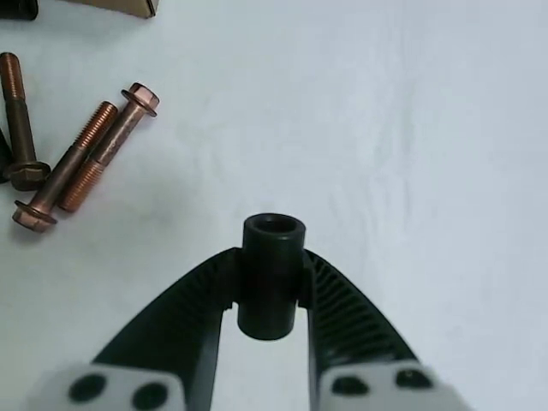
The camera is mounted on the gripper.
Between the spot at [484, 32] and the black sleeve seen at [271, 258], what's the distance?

20.7cm

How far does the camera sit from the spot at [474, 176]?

22.1cm

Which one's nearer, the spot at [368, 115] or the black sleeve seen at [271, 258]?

The black sleeve seen at [271, 258]

